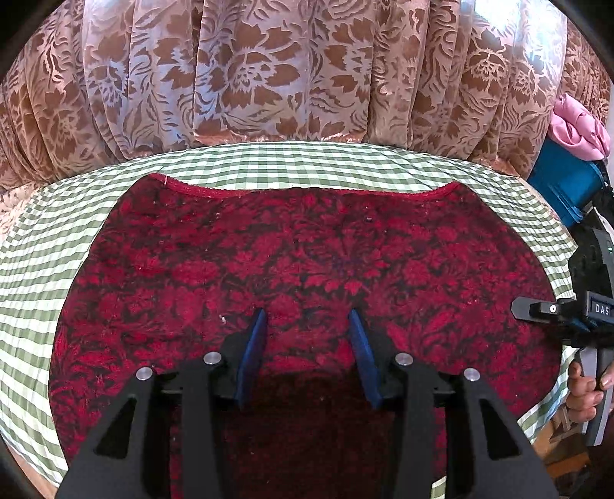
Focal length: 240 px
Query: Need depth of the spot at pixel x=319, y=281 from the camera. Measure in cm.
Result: It's 14.2 cm away.
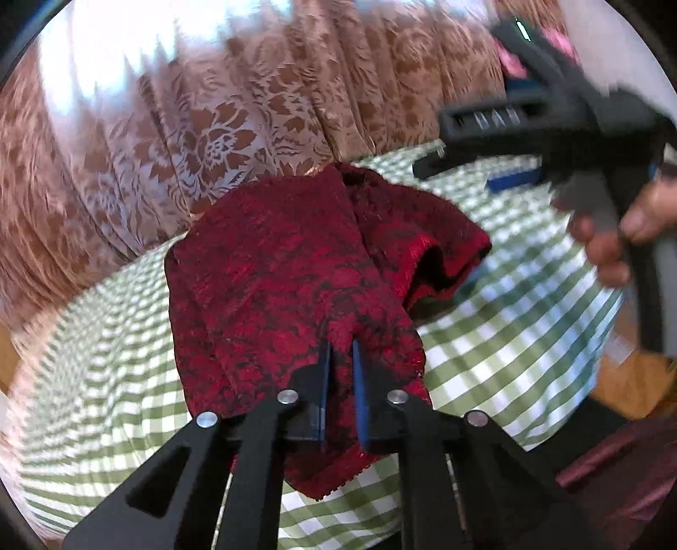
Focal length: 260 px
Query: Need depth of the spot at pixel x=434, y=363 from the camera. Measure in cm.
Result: It's 19.7 cm away.
